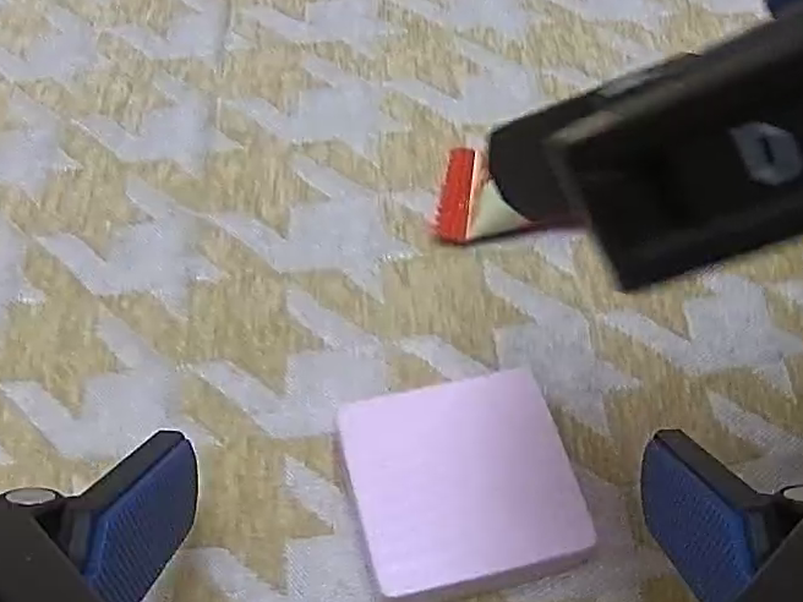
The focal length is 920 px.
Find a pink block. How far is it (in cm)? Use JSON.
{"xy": [460, 475], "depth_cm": 17.0}
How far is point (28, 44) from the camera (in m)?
0.271
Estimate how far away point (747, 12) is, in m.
0.291
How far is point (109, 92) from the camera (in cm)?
25.6
